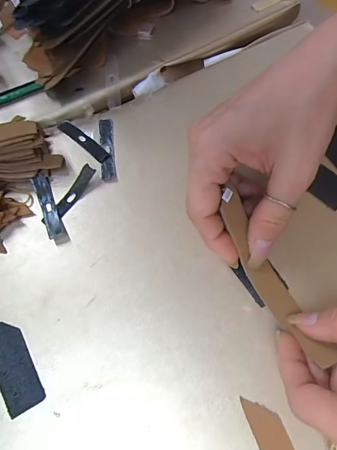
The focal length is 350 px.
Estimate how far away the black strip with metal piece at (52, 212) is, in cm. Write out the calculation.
Opposite edges: (36, 174), (61, 244)
Physical span ≈ 5.3 cm
Apparent span = √((61 − 36)² + (244 − 174)²) = 74 px
Depth = focal length × physical span ÷ apparent span = 350 × 5.3 ÷ 74 = 25.1 cm
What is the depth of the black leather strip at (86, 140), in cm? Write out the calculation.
Opposite edges: (61, 123), (106, 160)
Physical span ≈ 4.5 cm
Apparent span = √((106 − 61)² + (160 − 123)²) = 58 px
Depth = focal length × physical span ÷ apparent span = 350 × 4.5 ÷ 58 = 27.2 cm
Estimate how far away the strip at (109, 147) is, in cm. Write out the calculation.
Opposite edges: (105, 119), (109, 182)
Physical span ≈ 4.8 cm
Apparent span = √((109 − 105)² + (182 − 119)²) = 63 px
Depth = focal length × physical span ÷ apparent span = 350 × 4.8 ÷ 63 = 26.7 cm
